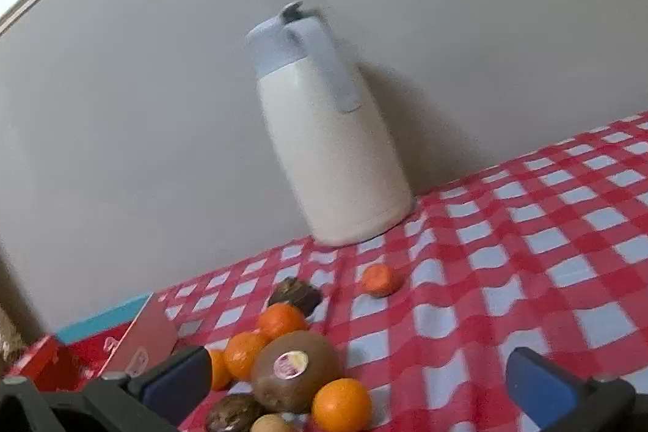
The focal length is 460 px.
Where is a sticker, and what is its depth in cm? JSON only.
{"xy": [292, 363], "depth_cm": 25.5}
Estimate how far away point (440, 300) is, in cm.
31.7
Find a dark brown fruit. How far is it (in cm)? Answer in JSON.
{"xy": [231, 419], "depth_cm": 24.9}
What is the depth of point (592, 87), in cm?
53.5
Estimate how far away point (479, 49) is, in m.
0.528
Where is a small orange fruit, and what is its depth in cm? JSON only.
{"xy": [342, 405], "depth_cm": 22.5}
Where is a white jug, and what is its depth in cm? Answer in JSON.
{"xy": [326, 126], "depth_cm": 44.3}
